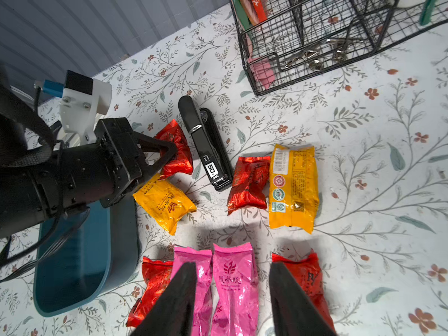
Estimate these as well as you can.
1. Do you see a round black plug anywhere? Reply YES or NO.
NO
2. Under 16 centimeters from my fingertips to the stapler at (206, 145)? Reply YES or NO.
NO
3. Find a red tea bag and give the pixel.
(181, 163)
